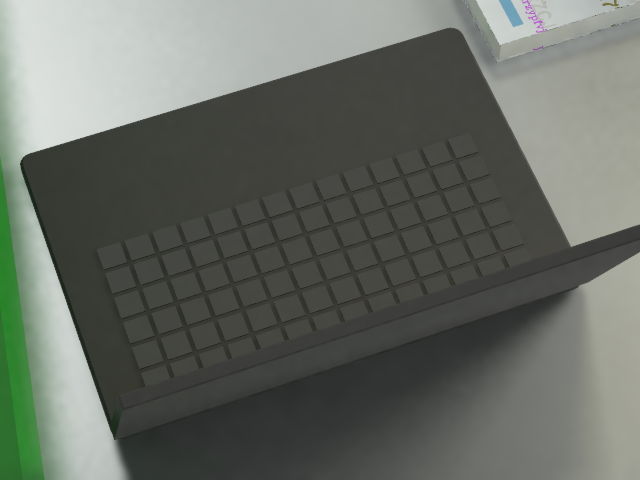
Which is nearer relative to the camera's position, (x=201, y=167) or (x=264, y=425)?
(x=264, y=425)

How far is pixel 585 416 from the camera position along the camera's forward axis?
113.5 centimetres

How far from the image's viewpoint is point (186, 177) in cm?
120.7

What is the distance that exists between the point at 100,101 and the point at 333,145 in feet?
0.547

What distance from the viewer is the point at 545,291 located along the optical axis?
1122 mm

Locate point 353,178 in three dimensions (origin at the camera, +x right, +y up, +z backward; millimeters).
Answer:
(22, 41, -1207)

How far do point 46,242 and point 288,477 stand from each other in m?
0.226

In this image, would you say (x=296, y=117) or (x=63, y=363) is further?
(x=296, y=117)

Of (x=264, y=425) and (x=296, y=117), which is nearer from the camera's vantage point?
(x=264, y=425)

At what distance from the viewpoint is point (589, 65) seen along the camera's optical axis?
127.1cm

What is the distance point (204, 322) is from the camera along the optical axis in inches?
45.38

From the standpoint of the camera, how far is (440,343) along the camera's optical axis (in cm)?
116.0

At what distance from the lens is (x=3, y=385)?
3.164 feet

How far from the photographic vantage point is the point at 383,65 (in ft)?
4.116

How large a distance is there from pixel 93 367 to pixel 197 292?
8.3cm

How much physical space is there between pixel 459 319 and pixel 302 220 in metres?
0.142

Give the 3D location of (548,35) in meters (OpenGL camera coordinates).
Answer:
(0.160, 0.143, -1.269)
